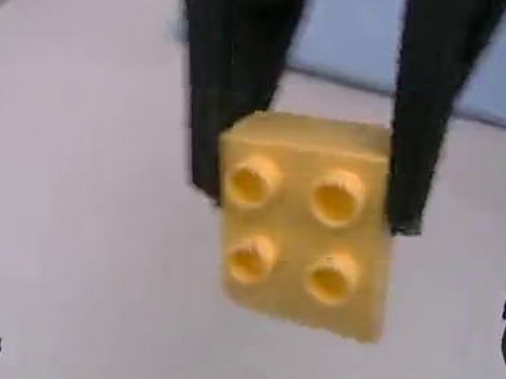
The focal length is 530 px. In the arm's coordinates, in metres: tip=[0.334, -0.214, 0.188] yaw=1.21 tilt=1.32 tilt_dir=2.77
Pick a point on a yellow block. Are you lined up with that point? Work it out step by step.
Yellow block: at (293, 234)
Where the gripper would land if it went straight down: below the picture
Gap right in the picture ~ 0.008 m
Gap up in the picture ~ 0.010 m
Picture right, in the arm's axes = (cos(yaw), sin(yaw)) = (cos(1.21), sin(1.21)) = (0.353, 0.936)
Picture up, in the arm's axes = (-sin(yaw), cos(yaw)) = (-0.936, 0.353)
Move = gap right * picture right + gap up * picture up = 0.008 * (0.353, 0.936) + 0.010 * (-0.936, 0.353) = (-0.007, 0.011) m
Goal = tip + move = (0.334, -0.214) + (-0.007, 0.011) = (0.327, -0.203) m
Length of the move = sqrt((-0.007)**2 + 0.011**2) = 0.013 m
Lined up (within 0.02 m)? 0.013 < 0.02, so yes
